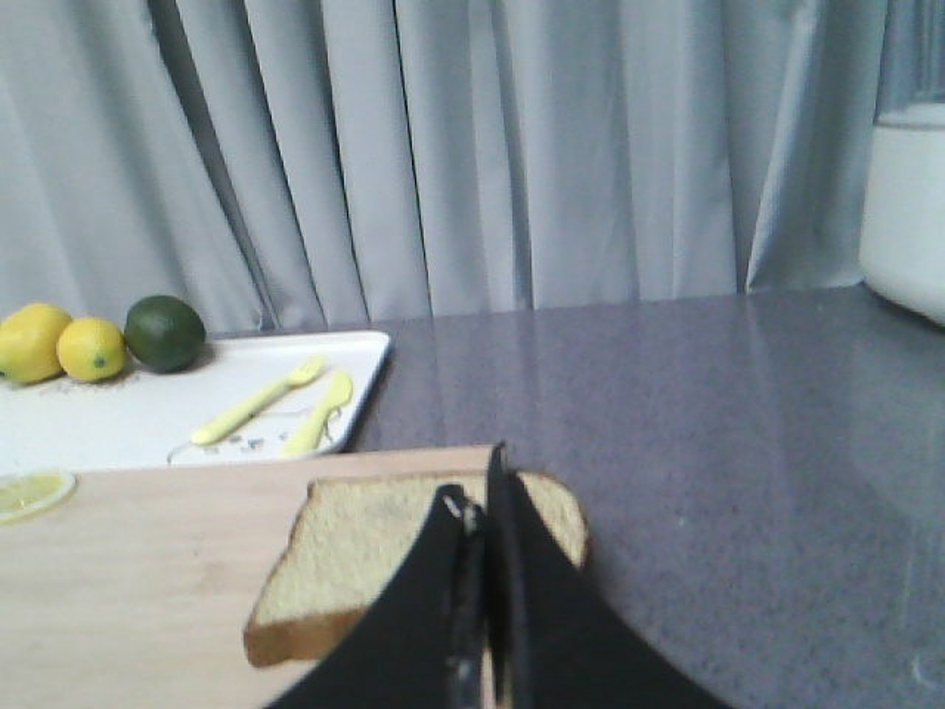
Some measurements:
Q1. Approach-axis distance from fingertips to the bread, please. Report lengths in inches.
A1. 7.7 inches

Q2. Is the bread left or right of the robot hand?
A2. Left

